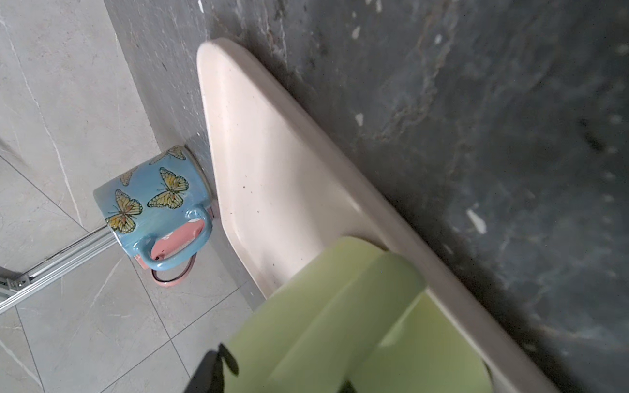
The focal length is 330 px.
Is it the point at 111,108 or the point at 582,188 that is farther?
the point at 111,108

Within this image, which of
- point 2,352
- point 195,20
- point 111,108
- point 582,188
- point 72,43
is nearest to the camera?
point 582,188

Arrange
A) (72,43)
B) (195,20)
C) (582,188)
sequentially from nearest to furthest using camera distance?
(582,188), (195,20), (72,43)

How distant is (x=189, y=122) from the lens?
12.15 inches

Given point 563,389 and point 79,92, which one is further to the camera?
point 79,92

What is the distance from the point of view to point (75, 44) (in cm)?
40.0

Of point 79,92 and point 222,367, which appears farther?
point 79,92

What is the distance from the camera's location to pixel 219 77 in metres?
0.173

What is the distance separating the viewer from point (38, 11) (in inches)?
13.52

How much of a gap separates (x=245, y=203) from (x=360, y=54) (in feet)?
0.659

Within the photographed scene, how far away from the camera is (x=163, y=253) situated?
416 millimetres

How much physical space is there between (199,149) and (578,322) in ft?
1.046

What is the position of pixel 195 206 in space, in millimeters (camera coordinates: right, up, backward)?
(-142, -11, -368)

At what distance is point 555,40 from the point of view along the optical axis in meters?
0.063

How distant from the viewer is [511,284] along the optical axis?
0.329 feet

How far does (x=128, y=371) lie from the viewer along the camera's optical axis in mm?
664

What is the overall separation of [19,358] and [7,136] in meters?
0.490

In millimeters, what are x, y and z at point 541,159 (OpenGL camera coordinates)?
(47, 8, -76)

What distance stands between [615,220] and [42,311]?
933 mm

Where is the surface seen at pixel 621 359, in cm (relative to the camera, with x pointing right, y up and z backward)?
(6.9, -3.5, -8.7)

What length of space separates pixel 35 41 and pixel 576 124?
0.530 meters

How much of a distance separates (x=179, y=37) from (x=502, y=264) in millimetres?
220

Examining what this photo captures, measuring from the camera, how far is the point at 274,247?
0.275m
